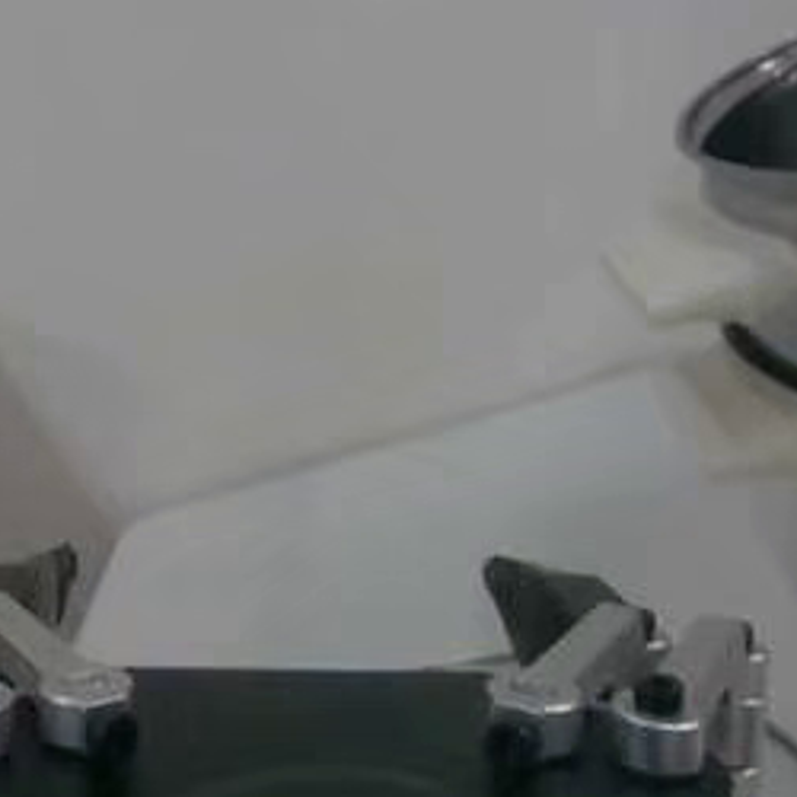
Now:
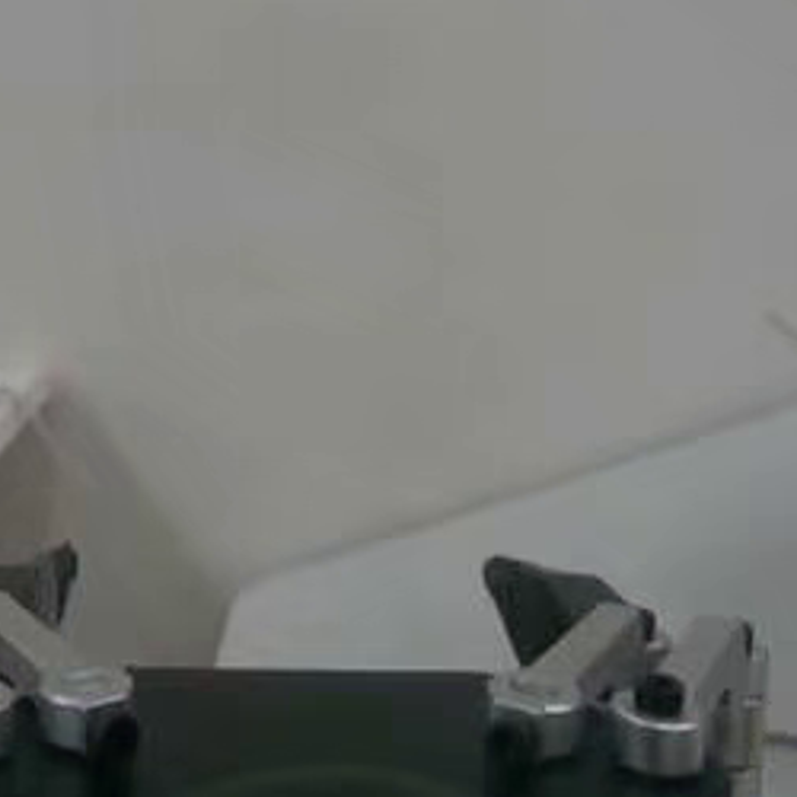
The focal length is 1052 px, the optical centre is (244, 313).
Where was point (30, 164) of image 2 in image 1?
out of view
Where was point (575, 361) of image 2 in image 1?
[457, 311]
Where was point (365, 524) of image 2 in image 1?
[250, 461]
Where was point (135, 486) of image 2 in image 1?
[28, 415]
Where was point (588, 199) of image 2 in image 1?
[475, 154]
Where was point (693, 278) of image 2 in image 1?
[571, 236]
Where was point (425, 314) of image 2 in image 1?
[316, 258]
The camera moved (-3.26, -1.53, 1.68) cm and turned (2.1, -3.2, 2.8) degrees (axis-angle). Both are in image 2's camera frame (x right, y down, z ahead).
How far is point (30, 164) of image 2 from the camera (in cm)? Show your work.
Same point in image 1: out of view, so can't triangulate
Estimated depth ≈ 69.7 cm
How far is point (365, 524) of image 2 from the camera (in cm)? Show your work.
Same point in image 1: (250, 461)
Lens distortion: small
Without the rotation = (250, 461) rotated by (-2.1, 3.2, -2.8) degrees = (317, 499)
Disparity in x = 317 - 365 = -48 px
Pixels from centre = 317 - 244 = 73 px
Depth = (focal length · move right - pixels from centre · move ahead) / disparity = (1052 · (-3.26) - 73 · 1.68) / (-48) = (-3429.52 - 122.64) / (-48) = -3552.16 / (-48) = 74.0 cm
